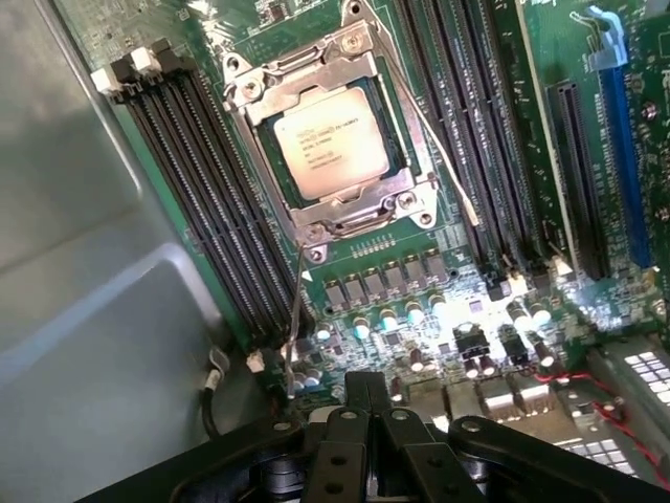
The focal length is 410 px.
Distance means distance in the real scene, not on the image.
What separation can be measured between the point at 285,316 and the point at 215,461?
0.444ft

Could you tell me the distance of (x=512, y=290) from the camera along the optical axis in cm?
18.7

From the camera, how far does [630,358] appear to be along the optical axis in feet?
0.651

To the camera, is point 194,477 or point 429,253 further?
point 429,253

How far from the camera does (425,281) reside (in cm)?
20.7

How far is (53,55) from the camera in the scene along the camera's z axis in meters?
0.171

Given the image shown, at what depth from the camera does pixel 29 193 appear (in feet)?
0.459

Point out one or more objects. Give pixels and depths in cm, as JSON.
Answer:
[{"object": "motherboard", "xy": [462, 283], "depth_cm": 20.7}, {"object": "cpu", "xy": [332, 140], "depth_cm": 17.9}]

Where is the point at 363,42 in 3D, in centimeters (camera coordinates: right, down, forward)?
(1.2, -8.6, 16.6)

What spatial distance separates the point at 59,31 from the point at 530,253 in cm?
23.2

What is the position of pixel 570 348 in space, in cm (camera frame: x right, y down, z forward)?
(12.4, 4.9, 21.5)

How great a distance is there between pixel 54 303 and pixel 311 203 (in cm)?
10.8

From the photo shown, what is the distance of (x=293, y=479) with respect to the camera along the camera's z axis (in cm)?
9.6

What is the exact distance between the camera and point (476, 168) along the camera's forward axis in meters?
0.181

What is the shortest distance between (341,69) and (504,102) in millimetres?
69

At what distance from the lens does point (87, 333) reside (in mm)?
143

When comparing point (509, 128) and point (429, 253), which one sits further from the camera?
point (429, 253)

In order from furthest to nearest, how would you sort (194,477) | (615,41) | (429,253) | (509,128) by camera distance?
(429,253)
(509,128)
(615,41)
(194,477)
